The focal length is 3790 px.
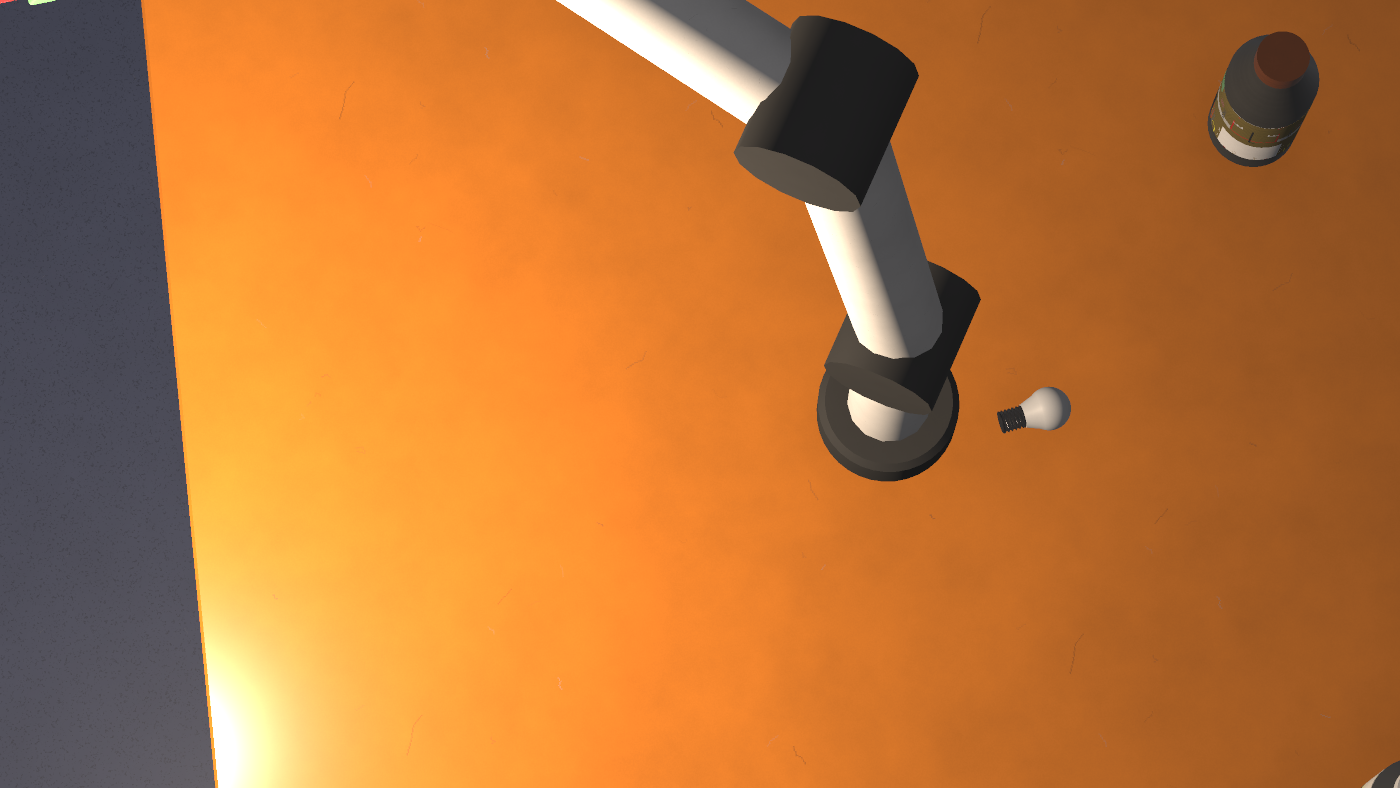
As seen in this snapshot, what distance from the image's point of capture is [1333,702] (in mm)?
2193

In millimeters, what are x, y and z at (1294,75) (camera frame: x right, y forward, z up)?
(336, 2143, 180)

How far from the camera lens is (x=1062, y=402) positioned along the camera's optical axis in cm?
221.0

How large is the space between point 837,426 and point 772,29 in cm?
50.7

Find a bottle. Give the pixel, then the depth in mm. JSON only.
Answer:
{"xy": [1263, 99], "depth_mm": 2167}

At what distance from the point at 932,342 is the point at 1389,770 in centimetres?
36.1

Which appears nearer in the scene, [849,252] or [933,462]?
[849,252]

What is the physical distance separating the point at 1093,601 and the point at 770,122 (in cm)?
59.2

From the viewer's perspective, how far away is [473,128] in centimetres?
227.4

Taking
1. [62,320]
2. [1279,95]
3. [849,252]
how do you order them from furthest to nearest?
[62,320] → [1279,95] → [849,252]

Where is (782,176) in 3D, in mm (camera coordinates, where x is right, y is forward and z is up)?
(38, 1729, 99)

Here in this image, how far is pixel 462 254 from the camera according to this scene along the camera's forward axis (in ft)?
7.401

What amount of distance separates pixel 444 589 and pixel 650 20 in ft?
1.870

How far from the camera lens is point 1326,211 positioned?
2260mm

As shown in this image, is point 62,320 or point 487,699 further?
point 62,320

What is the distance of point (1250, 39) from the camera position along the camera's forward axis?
86.21 inches

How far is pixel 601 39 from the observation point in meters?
2.286

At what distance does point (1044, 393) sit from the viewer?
7.255ft
